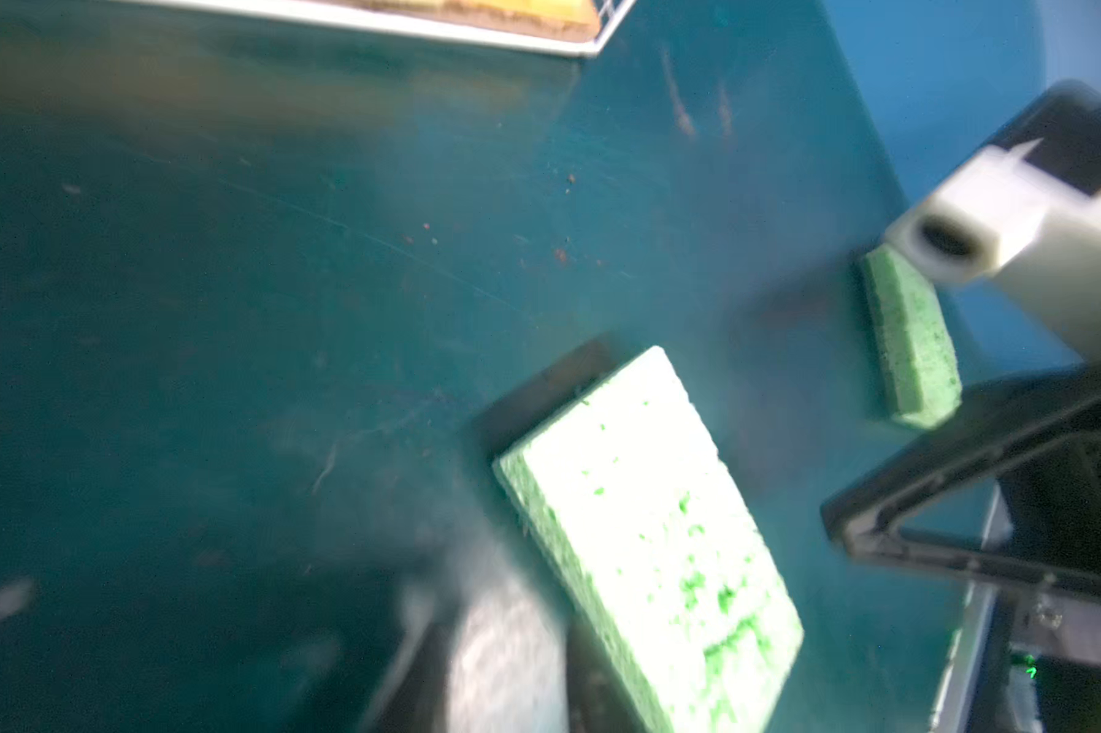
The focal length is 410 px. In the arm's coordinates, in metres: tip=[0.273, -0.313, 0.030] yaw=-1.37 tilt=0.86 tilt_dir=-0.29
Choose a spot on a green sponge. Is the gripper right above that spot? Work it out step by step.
Green sponge: at (643, 545)
Spot straight below the gripper: (459, 627)
Gap right in the picture ~ 0.052 m
Gap up in the picture ~ 0.019 m
Picture right, in the arm's axes = (cos(yaw), sin(yaw)) = (cos(-1.37), sin(-1.37)) = (0.199, -0.980)
Picture up, in the arm's axes = (-sin(yaw), cos(yaw)) = (0.980, 0.199)
Move = gap right * picture right + gap up * picture up = 0.052 * (0.199, -0.980) + 0.019 * (0.980, 0.199) = (0.029, -0.047) m
Target = tip + move = (0.273, -0.313) + (0.029, -0.047) = (0.302, -0.360) m
Length of the move = sqrt(0.029**2 + (-0.047)**2) = 0.055 m
Lined up (within 0.02 m)? 0.055 >= 0.02, so no
